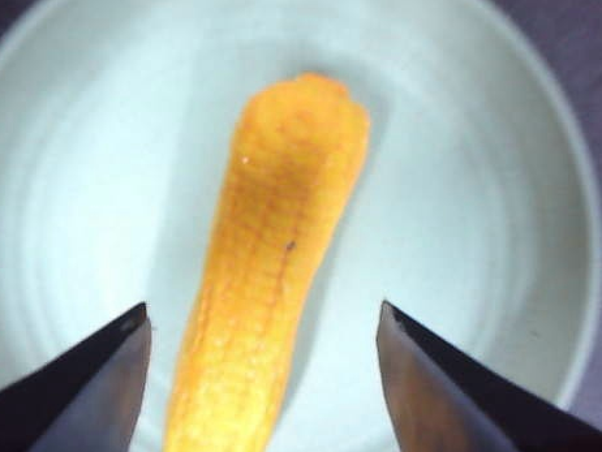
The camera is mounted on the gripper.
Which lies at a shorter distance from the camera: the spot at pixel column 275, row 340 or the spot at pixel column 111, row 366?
The spot at pixel column 111, row 366.

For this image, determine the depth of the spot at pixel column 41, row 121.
0.184 meters.

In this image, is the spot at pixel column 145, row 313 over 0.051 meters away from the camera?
Yes.

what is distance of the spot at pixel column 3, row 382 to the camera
0.186 meters.

